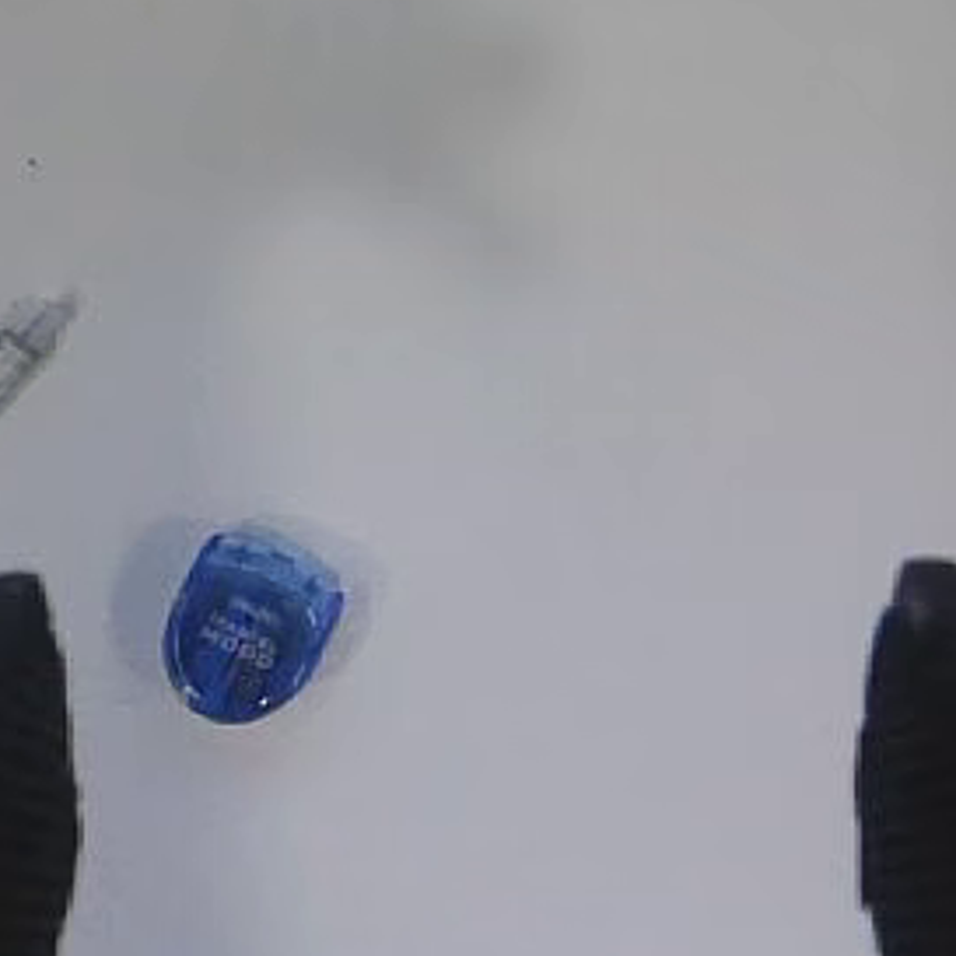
The blue pencil sharpener — depth in cm?
39.9
What width must the gripper clear to close on the blue pencil sharpener in cm?
3.5
